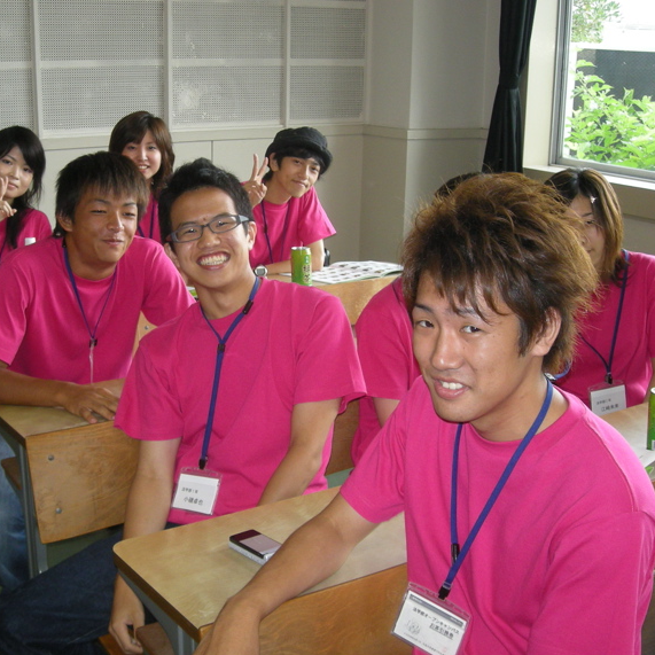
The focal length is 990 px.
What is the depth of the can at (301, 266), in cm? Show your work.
Endpoints: (300, 246), (301, 285)
Physical size ≈ 13.1 cm
Apparent size = sqrt((301 - 300)^2 + (285 - 246)^2) = 39 px
Depth = focal length * physical size / apparent size = 990 * 13.1 / 39 = 332.5 cm
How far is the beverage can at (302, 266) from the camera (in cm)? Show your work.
Endpoints: (300, 246), (301, 285)
Physical size ≈ 13.1 cm
Apparent size = sqrt((301 - 300)^2 + (285 - 246)^2) = 39 px
Depth = focal length * physical size / apparent size = 990 * 13.1 / 39 = 332.5 cm
